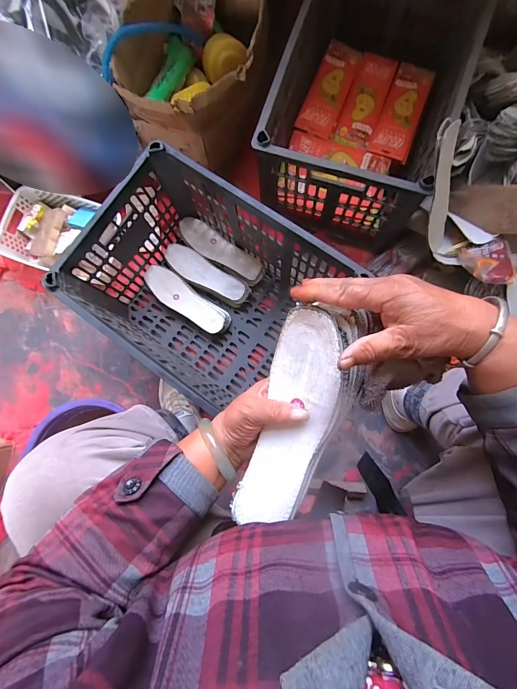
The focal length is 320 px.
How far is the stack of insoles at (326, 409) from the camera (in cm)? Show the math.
Edges: (335, 307), (274, 522)
True span ≈ 21.8 cm
Span in pixels = √((335 - 274)² + (522 - 307)²) = 223 px
Distance from the camera = focal length × true span / span in pixels = 320 × 21.8 / 223 = 31.3 cm
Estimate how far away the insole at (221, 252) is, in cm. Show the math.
Edges: (178, 223), (262, 278)
True span ≈ 24.9 cm
Span in pixels = √((262 - 178)² + (278 - 223)²) = 100 px
Distance from the camera = focal length × true span / span in pixels = 320 × 24.9 / 100 = 79.7 cm
